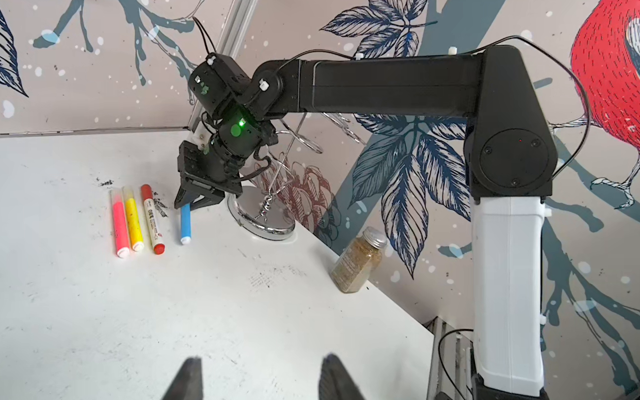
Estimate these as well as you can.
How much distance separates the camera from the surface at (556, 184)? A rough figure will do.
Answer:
Approx. 25 in
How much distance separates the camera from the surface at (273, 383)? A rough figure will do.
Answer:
Approx. 16 in
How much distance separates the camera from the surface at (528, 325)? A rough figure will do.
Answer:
Approx. 14 in
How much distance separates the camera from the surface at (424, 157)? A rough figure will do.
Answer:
Approx. 28 in
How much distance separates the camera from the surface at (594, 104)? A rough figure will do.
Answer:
Approx. 24 in
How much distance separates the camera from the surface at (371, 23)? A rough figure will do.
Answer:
Approx. 27 in
